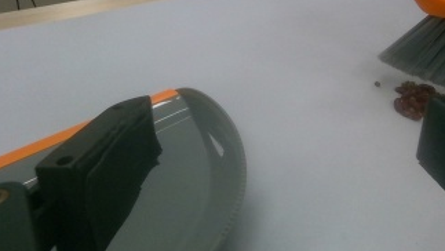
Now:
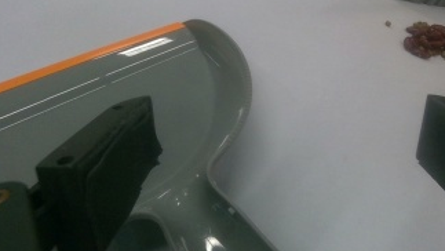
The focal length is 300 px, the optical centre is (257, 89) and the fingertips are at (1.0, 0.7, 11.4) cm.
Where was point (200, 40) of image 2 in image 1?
[192, 108]
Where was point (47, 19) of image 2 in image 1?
[40, 89]
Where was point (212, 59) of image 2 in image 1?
[205, 129]
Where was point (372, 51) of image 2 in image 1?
[364, 114]
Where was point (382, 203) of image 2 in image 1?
out of view
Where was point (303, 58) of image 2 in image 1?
[295, 124]
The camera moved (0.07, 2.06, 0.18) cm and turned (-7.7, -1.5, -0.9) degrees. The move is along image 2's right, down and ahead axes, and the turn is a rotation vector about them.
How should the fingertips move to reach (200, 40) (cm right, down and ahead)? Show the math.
Match in image 1: (192, 108)
Lens distortion: small
Without the rotation = (192, 108) rotated by (7.7, 1.5, 0.9) degrees = (200, 67)
Disparity in y = 67 − 40 = 27 px
Pixels from centre = 67 − 89 = -22 px
Depth = (focal length × move down − pixels from centre × move ahead) / disparity = (300 × 2.06 − (-22) × 0.18) / 27 = (618 − (-3.96)) / 27 = 621.96 / 27 = 23.0 cm
Right of the camera = (x − centre x) × depth / focal length = (200 − 257) × 23.0 / 300 = -4.4 cm
Down from the camera = (y − centre y) × depth / focal length = (40 − 89) × 23.0 / 300 = -3.8 cm
Offset = (right, down, depth) − fingertips = (-4.4, -3.8, 23.0) − (1.0, 0.7, 11.4) = (-5.4, -4.5, 11.6) cm
Between the fingers? no
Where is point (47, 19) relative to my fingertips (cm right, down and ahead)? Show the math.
Match in image 1: (40, 89)
Lens distortion: small
Without the rotation = (40, 89) rotated by (7.7, 1.5, 0.9) degrees = (50, 45)
Disparity in y = 45 − 19 = 26 px
Pixels from centre = 45 − 89 = -44 px
Depth = (focal length × move down − pixels from centre × move ahead) / disparity = (300 × 2.06 − (-44) × 0.18) / 26 = (618 − (-7.92)) / 26 = 625.92 / 26 = 24.1 cm
Right of the camera ≈ -17.1 cm
Down from the camera ≈ -5.7 cm
Offset = (right, down, depth) − fingertips = (-17.1, -5.7, 24.1) − (1.0, 0.7, 11.4) = (-18.1, -6.4, 12.7) cm
Between the fingers? no
